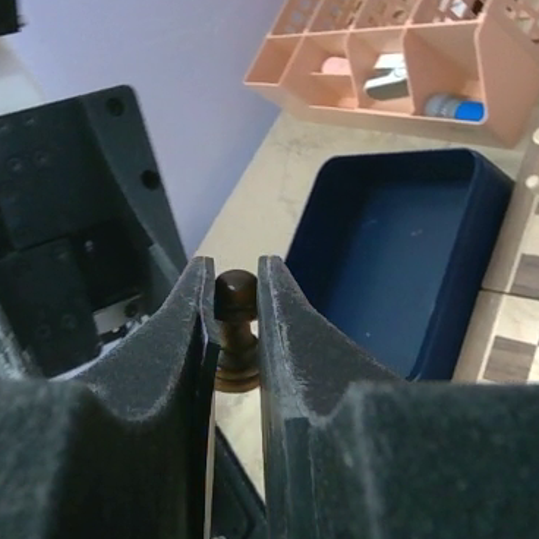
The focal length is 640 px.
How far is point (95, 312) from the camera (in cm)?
24.5
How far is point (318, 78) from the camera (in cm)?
68.3
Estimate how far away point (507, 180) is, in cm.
46.1
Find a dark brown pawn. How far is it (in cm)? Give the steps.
Location: (236, 330)
Edge pixels: (235, 270), (238, 393)
Span in pixels = √((238 - 235)² + (393 - 270)²) = 123 px
True span ≈ 2.5 cm
Depth = focal length × true span / span in pixels = 640 × 2.5 / 123 = 13.0 cm
